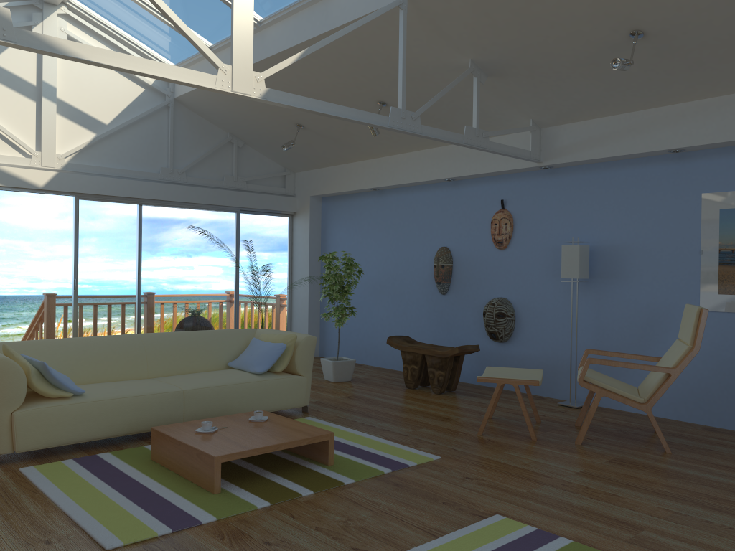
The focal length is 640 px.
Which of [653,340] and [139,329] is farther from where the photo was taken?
[139,329]

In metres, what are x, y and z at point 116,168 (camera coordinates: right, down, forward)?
(-2.86, -1.21, 7.25)

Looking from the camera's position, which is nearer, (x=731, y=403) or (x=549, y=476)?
(x=549, y=476)

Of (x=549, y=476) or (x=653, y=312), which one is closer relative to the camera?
(x=549, y=476)

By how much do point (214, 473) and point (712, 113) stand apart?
14.4ft

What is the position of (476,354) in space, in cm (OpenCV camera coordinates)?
(116, 84, 677)

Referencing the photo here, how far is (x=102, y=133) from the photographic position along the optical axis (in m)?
7.19

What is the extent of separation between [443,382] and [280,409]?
1.79m

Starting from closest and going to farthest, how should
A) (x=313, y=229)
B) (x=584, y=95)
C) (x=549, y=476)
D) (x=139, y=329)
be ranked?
(x=549, y=476), (x=584, y=95), (x=139, y=329), (x=313, y=229)

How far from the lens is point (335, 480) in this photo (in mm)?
3573

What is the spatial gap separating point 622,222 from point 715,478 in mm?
2483

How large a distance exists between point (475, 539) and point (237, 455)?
133 centimetres

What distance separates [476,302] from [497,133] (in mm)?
1978

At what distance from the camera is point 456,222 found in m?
6.98

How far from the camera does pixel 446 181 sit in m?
7.05

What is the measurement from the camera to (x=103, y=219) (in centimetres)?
719

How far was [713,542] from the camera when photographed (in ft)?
9.33

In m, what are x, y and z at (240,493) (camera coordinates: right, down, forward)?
(-0.67, 1.14, 3.33)

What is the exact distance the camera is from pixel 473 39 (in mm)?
5014

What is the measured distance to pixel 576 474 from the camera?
3.77 m

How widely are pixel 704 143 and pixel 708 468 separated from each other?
2.46 metres

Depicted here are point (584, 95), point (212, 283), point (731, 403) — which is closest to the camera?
point (731, 403)

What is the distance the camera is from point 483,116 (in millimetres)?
6061
